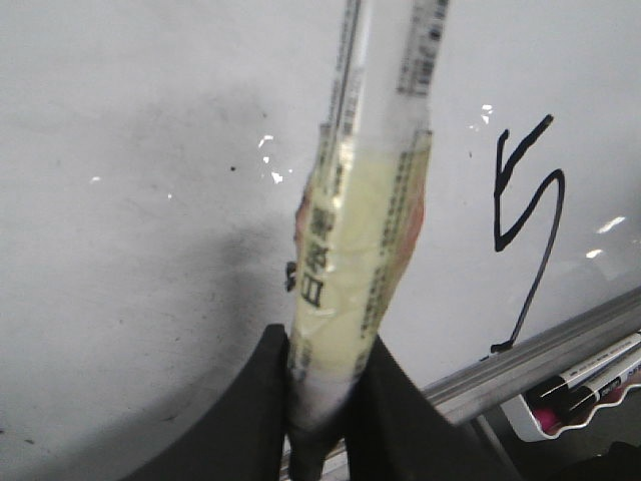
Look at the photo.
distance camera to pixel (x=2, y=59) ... 10 cm
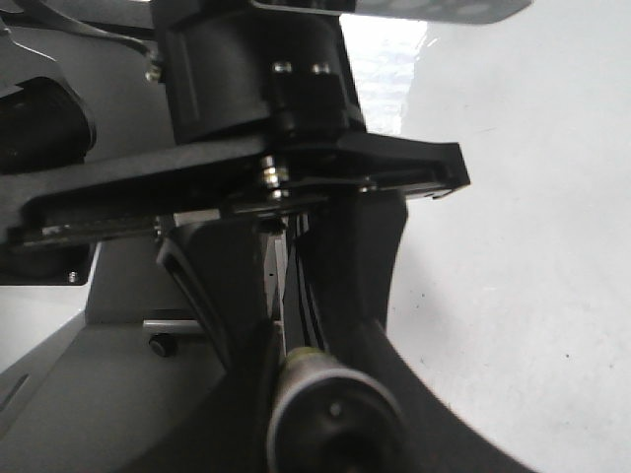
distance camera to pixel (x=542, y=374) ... 24 cm
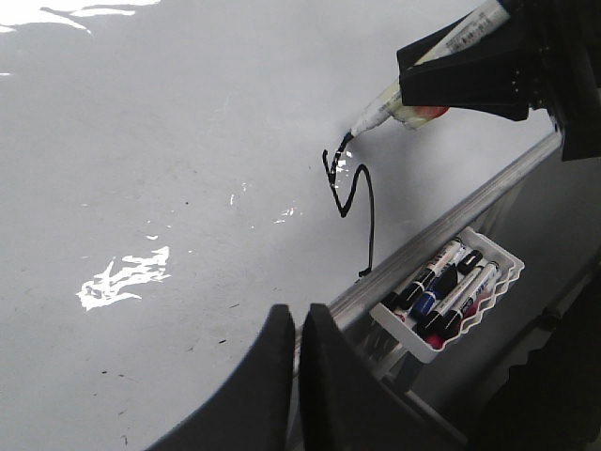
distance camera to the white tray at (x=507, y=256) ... 60 cm
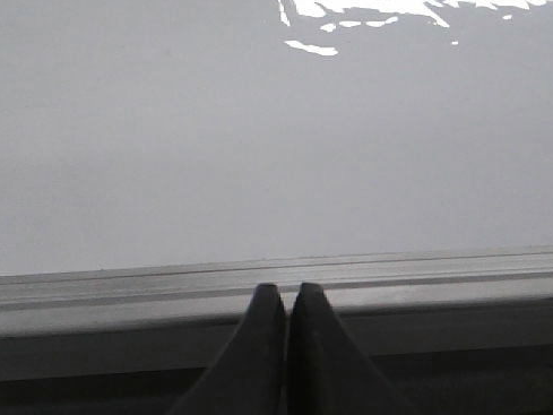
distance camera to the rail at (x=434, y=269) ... 19 cm
